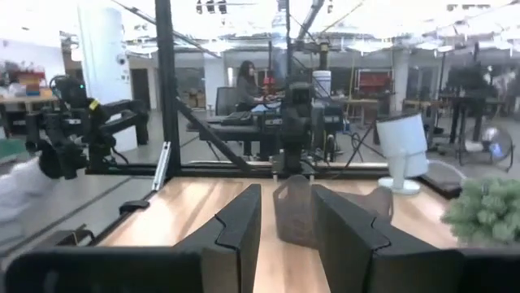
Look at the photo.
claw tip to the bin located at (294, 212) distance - 34.7 cm
